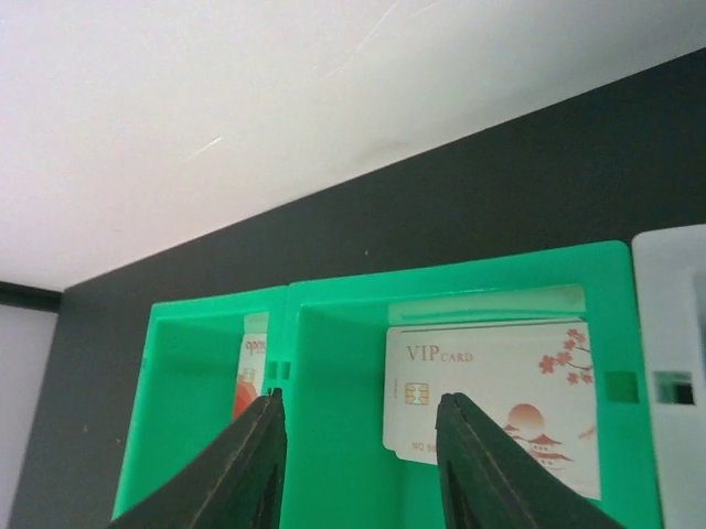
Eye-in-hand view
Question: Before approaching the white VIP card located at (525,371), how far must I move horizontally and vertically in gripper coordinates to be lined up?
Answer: Right 6.2 cm, then down 3.4 cm.

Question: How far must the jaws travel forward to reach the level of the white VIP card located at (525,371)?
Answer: 5.6 cm.

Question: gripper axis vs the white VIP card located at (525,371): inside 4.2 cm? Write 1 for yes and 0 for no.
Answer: 0

